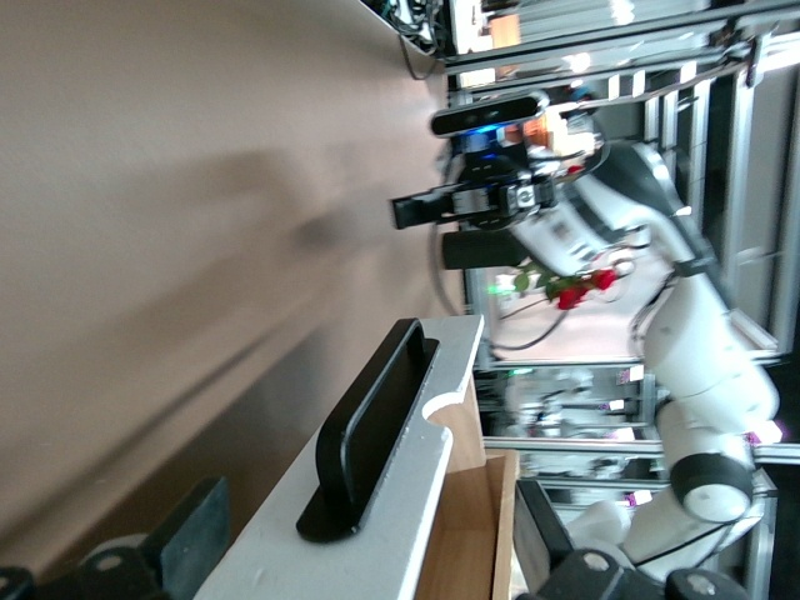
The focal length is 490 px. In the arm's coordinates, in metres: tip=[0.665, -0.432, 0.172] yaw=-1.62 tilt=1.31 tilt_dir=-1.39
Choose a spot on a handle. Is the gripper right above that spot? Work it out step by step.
Handle: at (369, 431)
Going straight down, the gripper lands: left of the image
Offset right in the image ≈ 0.049 m
Offset up in the image ≈ 0.012 m
Image right, in the arm's axes = (cos(yaw), sin(yaw)) = (cos(-1.62), sin(-1.62)) = (-0.049, -0.999)
Image up, in the arm's axes = (-sin(yaw), cos(yaw)) = (0.999, -0.049)
Move = offset right × image right + offset up × image up = 0.049 × (-0.049, -0.999) + 0.012 × (0.999, -0.049) = (0.010, -0.050) m
Target = tip + move = (0.665, -0.432) + (0.010, -0.050) = (0.675, -0.482) m
Distance to move = √(0.010² + (-0.050)²) = 0.051 m
Lined up (within 0.02 m)? 0.051 ≥ 0.02, so no
